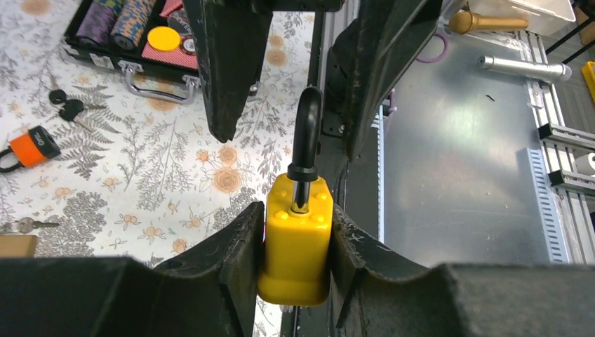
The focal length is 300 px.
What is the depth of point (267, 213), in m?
0.107
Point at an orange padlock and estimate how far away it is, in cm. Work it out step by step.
Pixel: (34, 147)
Edges: (18, 137), (32, 166)
Size in the image = √((32 - 18)² + (166 - 137)²) = 32 px
True size ≈ 4.2 cm
Distance from the camera = focal length × true size / size in the image = 300 × 4.2 / 32 = 39.4 cm
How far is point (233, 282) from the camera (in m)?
0.079
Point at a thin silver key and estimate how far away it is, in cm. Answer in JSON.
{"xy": [27, 224], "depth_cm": 38.1}
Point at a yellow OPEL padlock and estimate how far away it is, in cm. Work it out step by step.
Pixel: (294, 276)
Edges: (291, 305), (311, 87)
Size in the image = √((311 - 291)² + (305 - 87)²) = 219 px
True size ≈ 7.8 cm
Distance from the camera = focal length × true size / size in the image = 300 × 7.8 / 219 = 10.7 cm
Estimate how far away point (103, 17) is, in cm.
46.6
